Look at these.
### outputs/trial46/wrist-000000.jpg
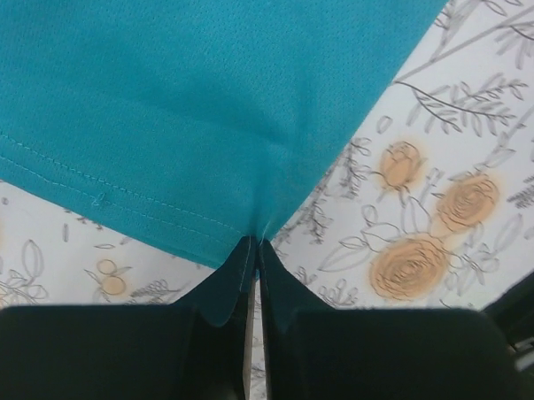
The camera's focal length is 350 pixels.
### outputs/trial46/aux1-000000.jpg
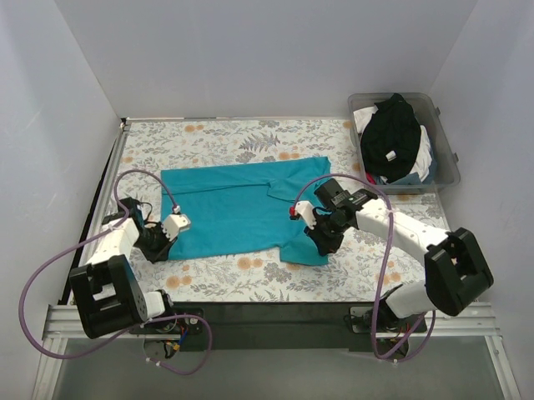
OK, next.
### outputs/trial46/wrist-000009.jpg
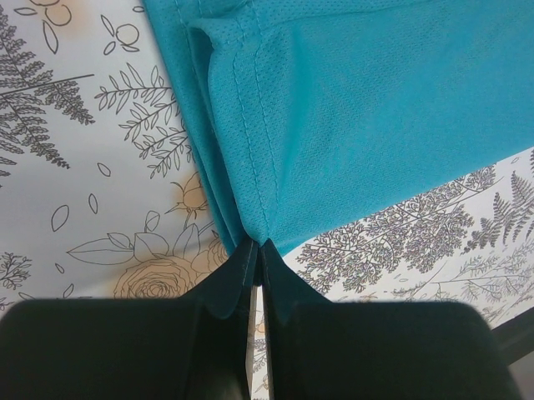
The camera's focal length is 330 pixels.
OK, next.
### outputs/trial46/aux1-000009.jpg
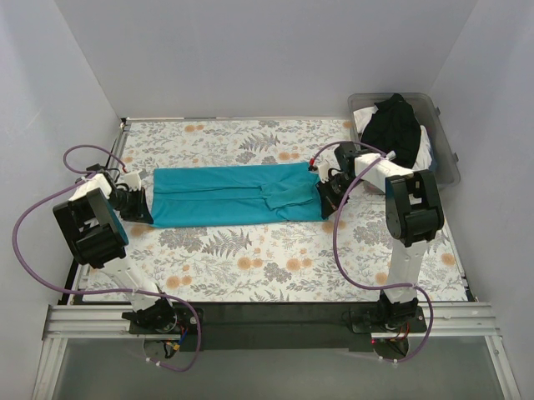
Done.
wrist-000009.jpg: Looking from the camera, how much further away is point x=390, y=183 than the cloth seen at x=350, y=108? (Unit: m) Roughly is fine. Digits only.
0.03
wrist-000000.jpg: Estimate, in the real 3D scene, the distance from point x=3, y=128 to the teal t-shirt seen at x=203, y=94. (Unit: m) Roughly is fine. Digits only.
0.07
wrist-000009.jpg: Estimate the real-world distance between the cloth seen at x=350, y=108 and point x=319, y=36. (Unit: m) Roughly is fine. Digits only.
0.04
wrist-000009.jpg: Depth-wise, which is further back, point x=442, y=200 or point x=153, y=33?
point x=442, y=200
